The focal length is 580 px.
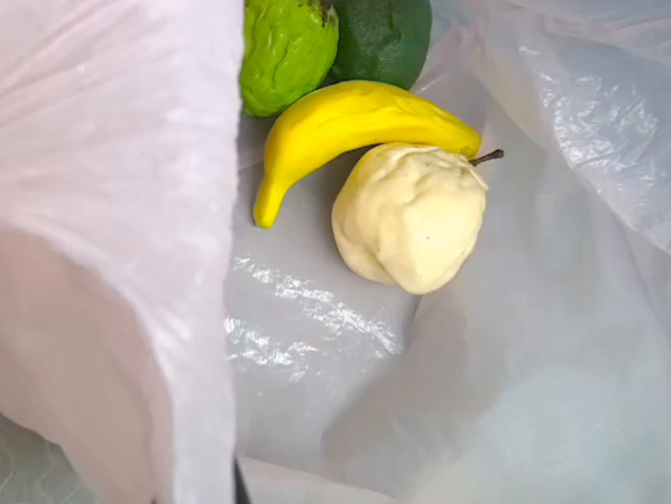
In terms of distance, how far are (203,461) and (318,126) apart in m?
0.237

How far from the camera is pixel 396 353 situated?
13.34 inches

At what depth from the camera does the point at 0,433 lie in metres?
0.250

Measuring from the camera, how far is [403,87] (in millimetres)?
345

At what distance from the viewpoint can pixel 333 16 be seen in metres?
0.302

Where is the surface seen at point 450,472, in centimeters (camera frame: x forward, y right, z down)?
(33.4, 5.1, 9.8)

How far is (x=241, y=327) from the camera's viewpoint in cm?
30.7

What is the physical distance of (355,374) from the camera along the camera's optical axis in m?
0.326

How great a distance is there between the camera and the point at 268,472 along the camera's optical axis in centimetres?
29.4

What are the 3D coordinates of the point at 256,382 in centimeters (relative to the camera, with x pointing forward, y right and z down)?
(30.3, -4.2, 5.8)

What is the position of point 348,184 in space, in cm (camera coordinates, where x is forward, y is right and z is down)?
(31.4, 0.5, -3.4)

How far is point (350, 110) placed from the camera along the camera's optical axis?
305 mm

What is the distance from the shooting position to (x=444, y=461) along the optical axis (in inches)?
13.14
